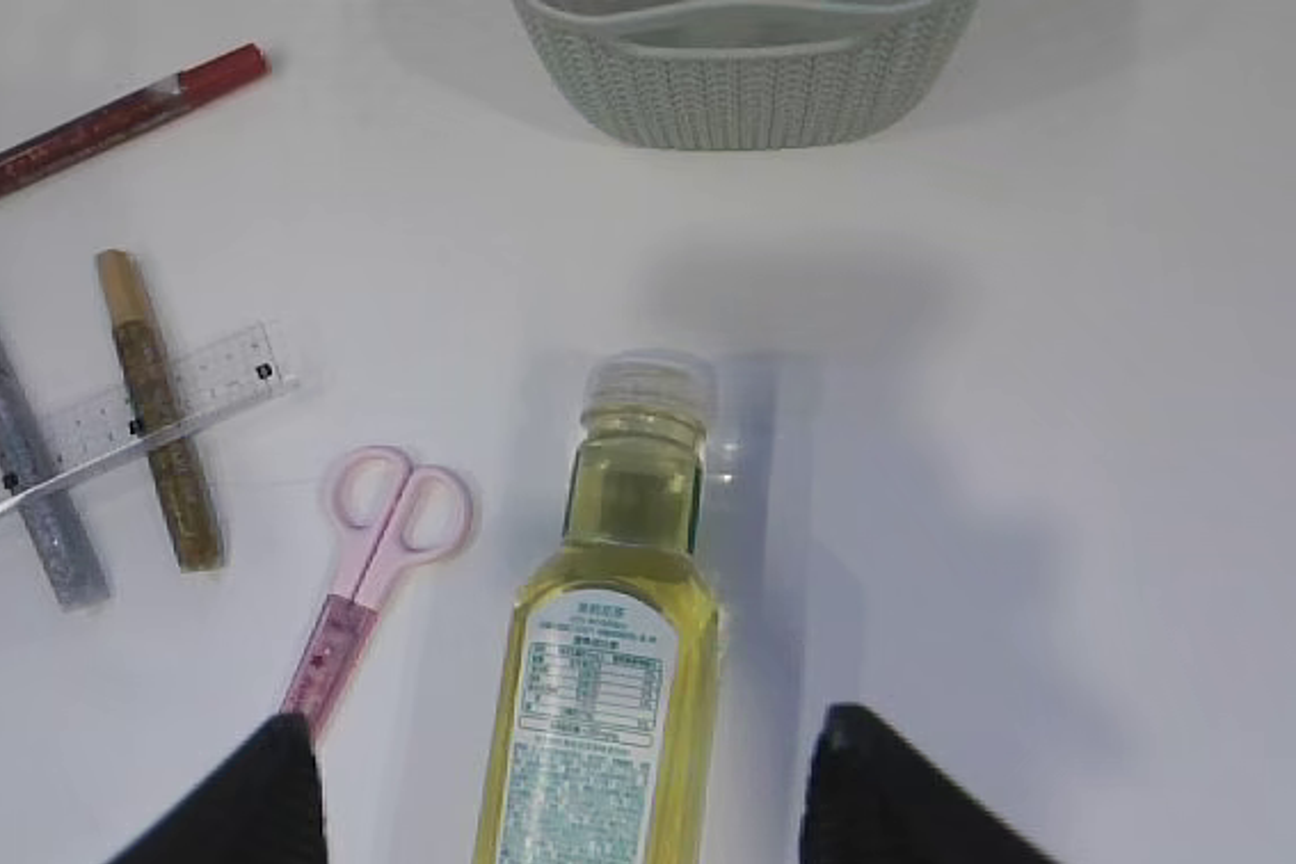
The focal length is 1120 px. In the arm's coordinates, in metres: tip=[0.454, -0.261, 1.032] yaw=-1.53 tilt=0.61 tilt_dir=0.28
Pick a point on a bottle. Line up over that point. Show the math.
Bottle: pixel (600, 757)
Spot straight below the gripper: (658, 714)
Offset right in the picture ≈ -0.015 m
Offset up in the picture ≈ -0.011 m
Picture right, in the arm's axes = (cos(yaw), sin(yaw)) = (cos(-1.53), sin(-1.53)) = (0.041, -0.999)
Picture up, in the arm's axes = (-sin(yaw), cos(yaw)) = (0.999, 0.041)
Move = offset right × picture right + offset up × picture up = -0.015 × (0.041, -0.999) + (-0.011) × (0.999, 0.041) = (-0.012, 0.015) m
Target = tip + move = (0.454, -0.261) + (-0.012, 0.015) = (0.442, -0.246) m
Distance to move = √((-0.012)² + 0.015²) = 0.019 m
Lined up before the move (within 0.02 m)? 0.019 < 0.02, so yes
